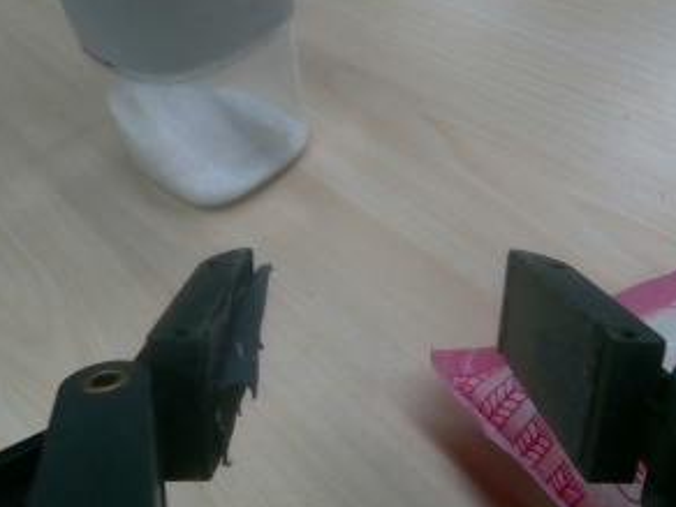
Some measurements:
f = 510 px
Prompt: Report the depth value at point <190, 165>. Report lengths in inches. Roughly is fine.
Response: Somewhere near 8 inches.

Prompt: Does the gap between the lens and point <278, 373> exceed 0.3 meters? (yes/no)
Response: no

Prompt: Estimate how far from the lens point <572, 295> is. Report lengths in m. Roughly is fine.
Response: 0.08 meters.

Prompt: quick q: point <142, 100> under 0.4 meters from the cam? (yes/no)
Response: yes

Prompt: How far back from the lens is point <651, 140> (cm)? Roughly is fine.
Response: 24 centimeters or so.

